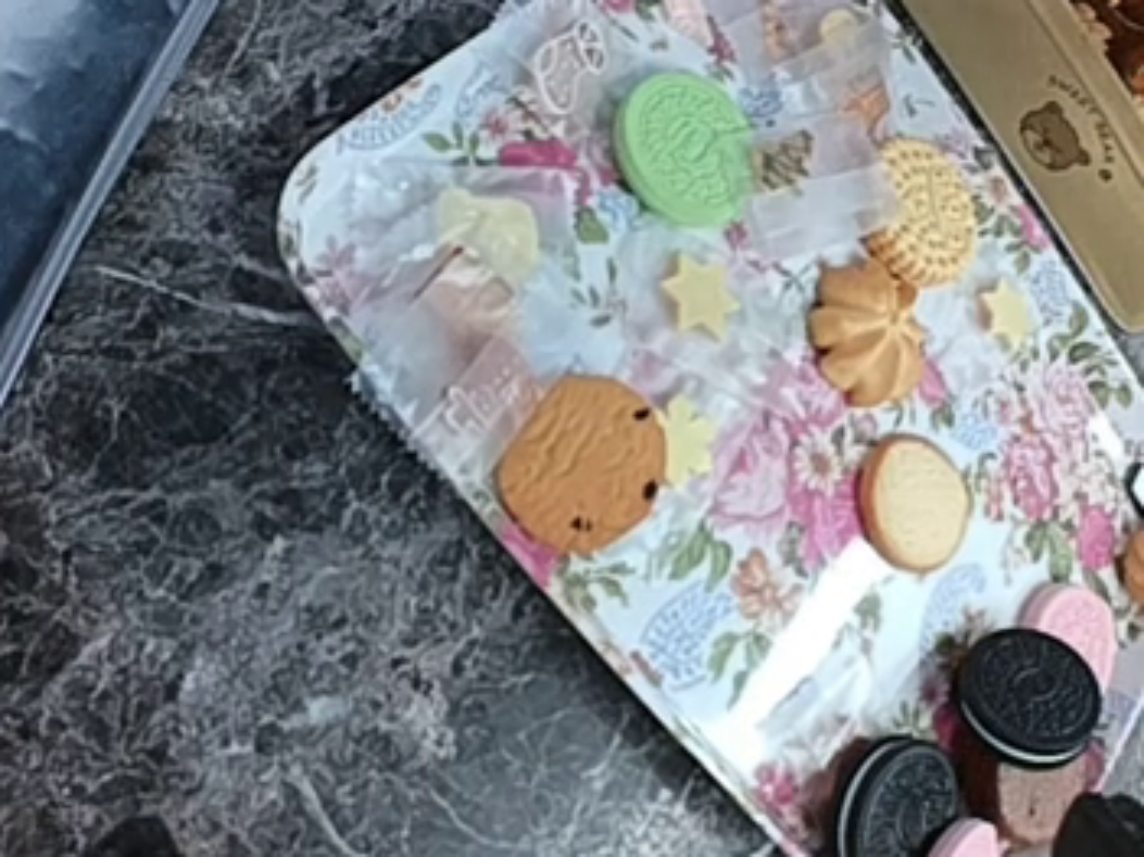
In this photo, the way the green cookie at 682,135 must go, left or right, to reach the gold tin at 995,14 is right.
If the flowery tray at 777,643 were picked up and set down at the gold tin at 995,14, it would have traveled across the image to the right.
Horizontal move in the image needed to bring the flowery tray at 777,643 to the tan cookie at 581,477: left.
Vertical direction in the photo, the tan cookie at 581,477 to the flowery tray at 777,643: down.
